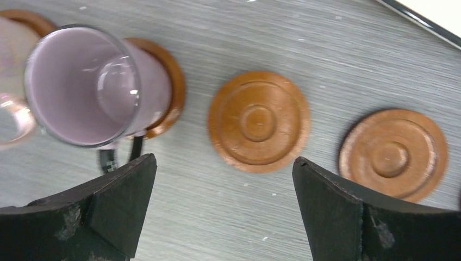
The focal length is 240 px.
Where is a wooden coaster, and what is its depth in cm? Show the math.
Pixel: (394, 149)
Opposite edges: (349, 133), (444, 169)
Span in the image = √((444 − 349)² + (169 − 133)²) = 102 px
True span ≈ 10.7 cm
Distance from the camera = focal length × true span ÷ span in the image = 240 × 10.7 ÷ 102 = 25.2 cm
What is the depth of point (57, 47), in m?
0.176
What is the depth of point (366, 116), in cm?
25.1
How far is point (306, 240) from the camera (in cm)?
27.9
